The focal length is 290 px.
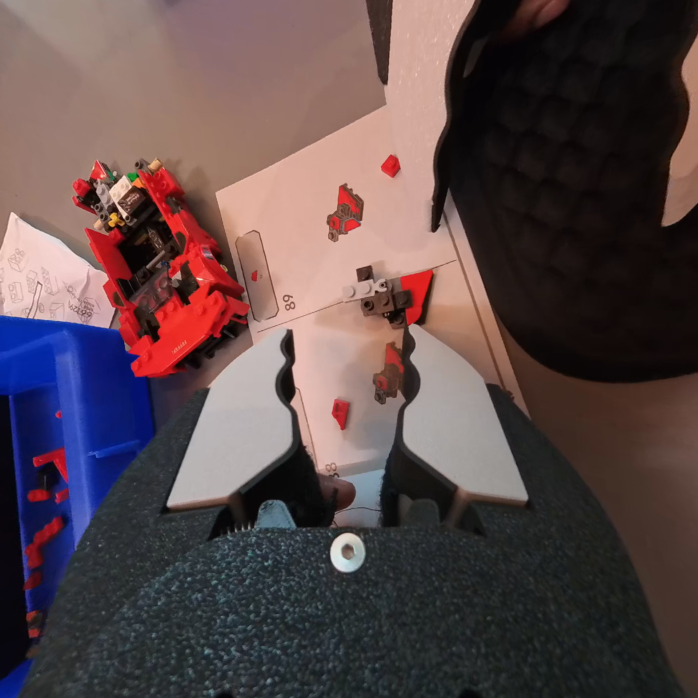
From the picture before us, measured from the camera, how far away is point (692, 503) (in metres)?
0.11

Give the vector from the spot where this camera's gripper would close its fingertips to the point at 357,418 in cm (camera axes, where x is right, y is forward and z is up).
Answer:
(0.5, 0.8, -4.5)

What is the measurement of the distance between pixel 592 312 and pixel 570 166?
0.06 metres

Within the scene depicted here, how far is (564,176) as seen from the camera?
0.12 meters

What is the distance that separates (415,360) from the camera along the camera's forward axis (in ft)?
0.33

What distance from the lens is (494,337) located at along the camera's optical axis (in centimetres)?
13.6

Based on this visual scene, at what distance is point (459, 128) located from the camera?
0.13m

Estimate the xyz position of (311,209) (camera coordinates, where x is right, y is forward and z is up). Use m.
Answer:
(-0.021, 0.165, 0.079)

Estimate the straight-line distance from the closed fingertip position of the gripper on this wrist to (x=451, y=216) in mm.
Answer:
75

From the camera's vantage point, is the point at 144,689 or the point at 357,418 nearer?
the point at 144,689

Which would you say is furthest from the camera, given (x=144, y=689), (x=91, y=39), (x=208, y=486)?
(x=91, y=39)

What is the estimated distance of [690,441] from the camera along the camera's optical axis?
0.379 ft

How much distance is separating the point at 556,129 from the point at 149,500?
0.598 ft

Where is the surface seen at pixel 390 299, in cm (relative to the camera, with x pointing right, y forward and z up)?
(2.0, 13.7, 2.3)

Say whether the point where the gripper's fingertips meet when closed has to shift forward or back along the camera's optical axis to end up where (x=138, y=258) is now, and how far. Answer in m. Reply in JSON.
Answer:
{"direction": "forward", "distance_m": 0.053}

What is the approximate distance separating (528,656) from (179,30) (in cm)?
33.4

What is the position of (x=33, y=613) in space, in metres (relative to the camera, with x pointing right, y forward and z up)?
(-0.216, 0.200, -0.181)

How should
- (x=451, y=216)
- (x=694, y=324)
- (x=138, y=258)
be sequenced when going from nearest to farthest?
1. (x=694, y=324)
2. (x=451, y=216)
3. (x=138, y=258)

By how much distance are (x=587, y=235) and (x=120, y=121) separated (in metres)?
0.30

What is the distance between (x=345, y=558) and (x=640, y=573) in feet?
0.48

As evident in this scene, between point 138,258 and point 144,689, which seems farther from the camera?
point 138,258

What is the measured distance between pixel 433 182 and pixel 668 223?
77 millimetres

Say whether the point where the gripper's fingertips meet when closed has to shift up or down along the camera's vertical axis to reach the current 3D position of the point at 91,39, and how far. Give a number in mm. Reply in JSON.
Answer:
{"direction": "up", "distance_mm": 227}

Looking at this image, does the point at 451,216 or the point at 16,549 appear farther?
the point at 16,549

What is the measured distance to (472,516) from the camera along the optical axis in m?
0.06

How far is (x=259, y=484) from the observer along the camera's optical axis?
6.5 cm

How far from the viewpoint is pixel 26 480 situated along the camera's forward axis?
0.21 m
